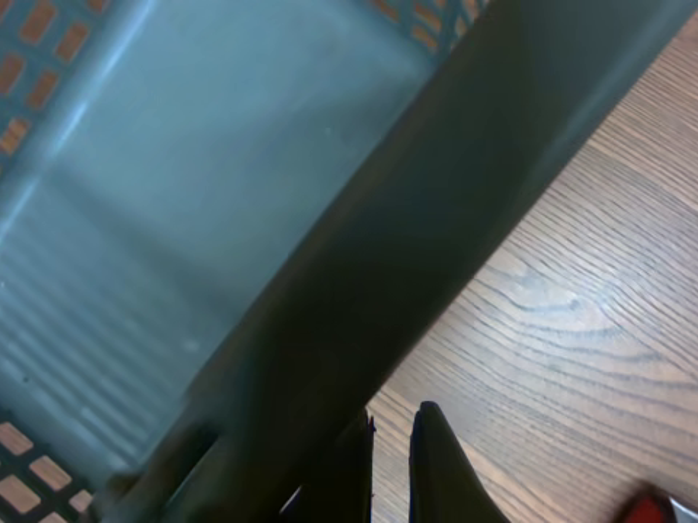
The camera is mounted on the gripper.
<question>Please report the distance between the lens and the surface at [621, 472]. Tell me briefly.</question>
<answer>Depth: 29.8 cm.</answer>
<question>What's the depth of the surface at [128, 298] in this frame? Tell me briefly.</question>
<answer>About 33.4 cm from the camera.</answer>
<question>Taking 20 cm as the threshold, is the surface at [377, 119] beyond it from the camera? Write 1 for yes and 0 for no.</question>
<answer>1</answer>
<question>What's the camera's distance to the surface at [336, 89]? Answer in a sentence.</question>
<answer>It's 29.8 cm away.</answer>
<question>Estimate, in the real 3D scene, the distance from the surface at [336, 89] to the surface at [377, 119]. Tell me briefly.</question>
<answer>3.3 cm or so.</answer>
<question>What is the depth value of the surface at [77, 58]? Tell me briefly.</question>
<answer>30.9 cm, roughly.</answer>
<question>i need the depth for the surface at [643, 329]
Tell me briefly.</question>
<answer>Around 29.3 cm.</answer>
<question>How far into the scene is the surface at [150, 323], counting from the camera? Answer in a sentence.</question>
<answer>That's 33.2 cm.</answer>
